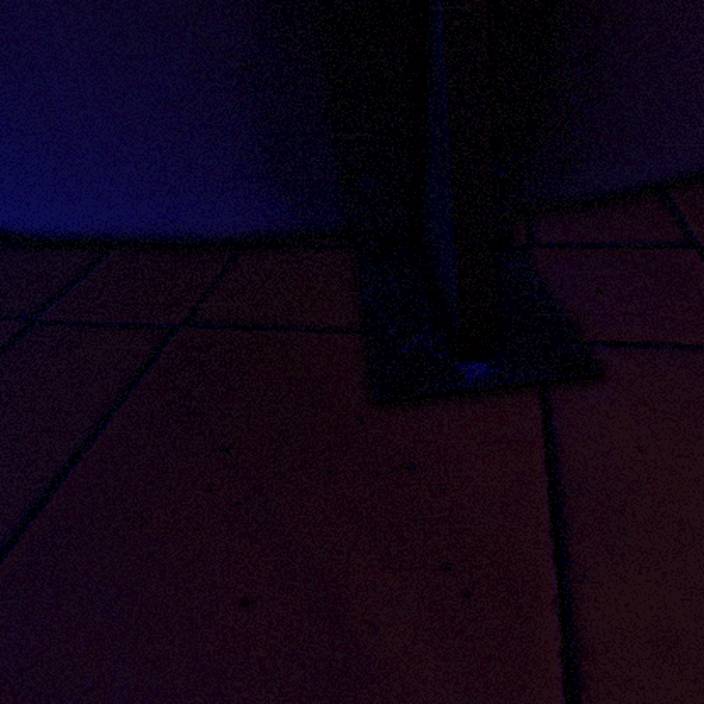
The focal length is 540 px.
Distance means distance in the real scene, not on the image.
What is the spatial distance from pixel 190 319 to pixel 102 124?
54 cm

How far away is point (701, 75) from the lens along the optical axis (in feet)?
4.48

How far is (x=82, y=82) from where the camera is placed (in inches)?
51.5

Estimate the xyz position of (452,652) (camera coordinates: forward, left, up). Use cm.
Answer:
(72, -13, -40)

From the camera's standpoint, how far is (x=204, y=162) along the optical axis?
1.46m

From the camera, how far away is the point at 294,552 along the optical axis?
0.86m

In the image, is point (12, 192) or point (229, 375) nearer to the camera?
point (229, 375)

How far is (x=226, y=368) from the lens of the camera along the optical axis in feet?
4.11

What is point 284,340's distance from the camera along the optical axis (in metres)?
1.31

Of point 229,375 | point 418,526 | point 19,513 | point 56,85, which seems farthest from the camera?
point 56,85

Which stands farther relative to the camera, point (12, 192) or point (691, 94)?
point (12, 192)

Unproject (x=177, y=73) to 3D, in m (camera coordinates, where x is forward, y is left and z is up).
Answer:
(1.26, 0.40, 0.64)

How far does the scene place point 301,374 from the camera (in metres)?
1.21

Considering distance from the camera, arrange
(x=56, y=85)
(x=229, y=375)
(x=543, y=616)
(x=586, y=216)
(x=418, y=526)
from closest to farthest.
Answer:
(x=543, y=616) < (x=418, y=526) < (x=229, y=375) < (x=56, y=85) < (x=586, y=216)

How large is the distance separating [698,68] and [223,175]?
126 centimetres

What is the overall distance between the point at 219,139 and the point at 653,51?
43.1 inches

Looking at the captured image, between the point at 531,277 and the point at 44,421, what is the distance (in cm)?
119

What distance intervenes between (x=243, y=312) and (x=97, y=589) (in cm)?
75

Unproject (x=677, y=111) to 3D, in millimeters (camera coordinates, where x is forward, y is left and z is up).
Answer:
(1442, -887, 655)

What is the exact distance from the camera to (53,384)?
1278 mm

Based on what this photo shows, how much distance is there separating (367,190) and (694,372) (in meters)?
0.87

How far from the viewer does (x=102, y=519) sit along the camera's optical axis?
96 centimetres

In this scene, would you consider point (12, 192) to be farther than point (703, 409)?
Yes
